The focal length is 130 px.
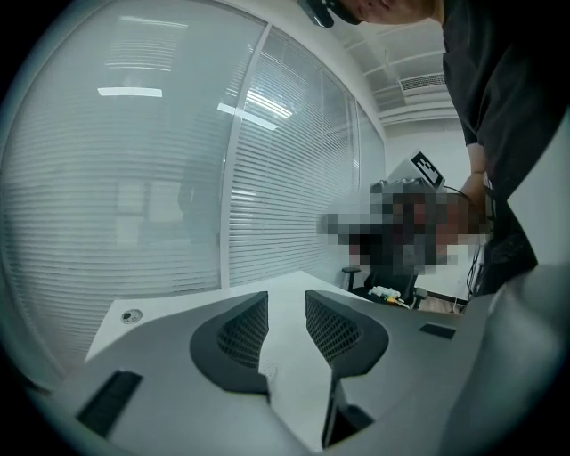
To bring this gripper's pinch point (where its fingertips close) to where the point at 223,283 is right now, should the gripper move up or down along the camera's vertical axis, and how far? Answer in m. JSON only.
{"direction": "down", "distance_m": 0.155}

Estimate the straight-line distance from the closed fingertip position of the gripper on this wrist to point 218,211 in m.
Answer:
0.420

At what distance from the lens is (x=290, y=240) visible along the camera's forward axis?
26.05 inches

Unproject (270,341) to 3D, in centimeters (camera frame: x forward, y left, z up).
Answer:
(24.9, 3.4, -25.8)

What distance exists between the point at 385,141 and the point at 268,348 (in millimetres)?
2724

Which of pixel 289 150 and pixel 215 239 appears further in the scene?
pixel 289 150

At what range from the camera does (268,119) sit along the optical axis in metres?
0.502

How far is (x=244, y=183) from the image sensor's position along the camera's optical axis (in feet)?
1.599

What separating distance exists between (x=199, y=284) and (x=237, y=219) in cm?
27.6

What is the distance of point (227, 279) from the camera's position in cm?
45.9

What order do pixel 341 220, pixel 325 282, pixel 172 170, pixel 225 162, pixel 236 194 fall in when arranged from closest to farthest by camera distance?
pixel 341 220, pixel 172 170, pixel 225 162, pixel 236 194, pixel 325 282

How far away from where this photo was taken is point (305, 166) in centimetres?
66.8

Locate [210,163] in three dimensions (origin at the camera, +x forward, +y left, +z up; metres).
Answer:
(0.396, 0.254, 0.218)

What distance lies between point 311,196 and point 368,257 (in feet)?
1.960

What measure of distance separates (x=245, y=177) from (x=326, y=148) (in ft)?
1.912

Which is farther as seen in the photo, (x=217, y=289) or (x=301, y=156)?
(x=301, y=156)

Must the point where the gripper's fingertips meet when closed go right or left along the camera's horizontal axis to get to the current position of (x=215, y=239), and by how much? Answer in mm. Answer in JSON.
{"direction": "left", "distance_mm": 255}

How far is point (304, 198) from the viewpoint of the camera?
27.03 inches

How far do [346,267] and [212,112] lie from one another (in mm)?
1258

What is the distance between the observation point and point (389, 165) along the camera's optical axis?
165.7cm

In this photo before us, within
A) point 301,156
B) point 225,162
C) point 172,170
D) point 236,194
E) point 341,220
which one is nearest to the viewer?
point 341,220

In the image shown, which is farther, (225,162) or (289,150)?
(289,150)

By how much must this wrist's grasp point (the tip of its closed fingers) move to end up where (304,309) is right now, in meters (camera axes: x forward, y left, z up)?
(0.266, -0.049, -0.200)

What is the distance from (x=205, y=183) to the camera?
39.7cm

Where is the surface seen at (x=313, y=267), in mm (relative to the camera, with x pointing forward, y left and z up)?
(802, -175, -248)

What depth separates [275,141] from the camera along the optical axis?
0.541 m

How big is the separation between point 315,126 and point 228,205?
0.690 m
